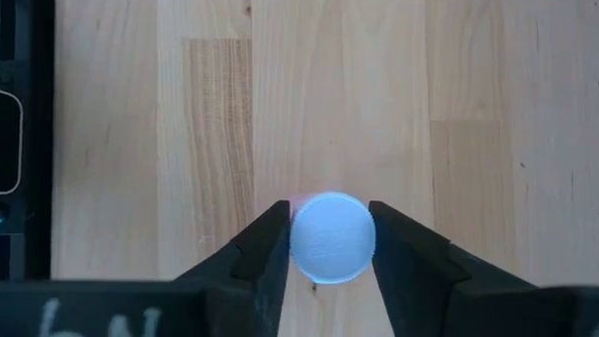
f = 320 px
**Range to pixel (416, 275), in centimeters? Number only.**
7.3

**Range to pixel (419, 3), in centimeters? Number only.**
17.6

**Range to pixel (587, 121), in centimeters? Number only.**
18.1

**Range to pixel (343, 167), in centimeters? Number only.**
16.7

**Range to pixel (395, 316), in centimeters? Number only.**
8.5

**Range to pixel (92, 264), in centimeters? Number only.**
15.4

